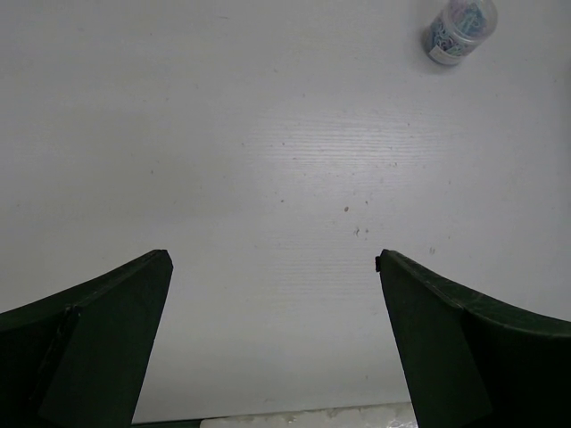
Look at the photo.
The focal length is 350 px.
In this image, the depth of point [509, 144] is roughly 41.7 centimeters.
In this image, the depth of point [301, 276] is roughly 36.5 centimeters.
In this image, the depth of point [504, 176] is roughly 41.1 centimeters.
In this image, the depth of point [256, 171] is roughly 37.1 centimeters.
In this image, the depth of point [269, 279] is roughly 36.0 centimeters.
In this image, the depth of point [86, 89] is roughly 35.6 centimeters.
Point [86, 89] and point [269, 279] sit about 27.2 centimeters from each other.
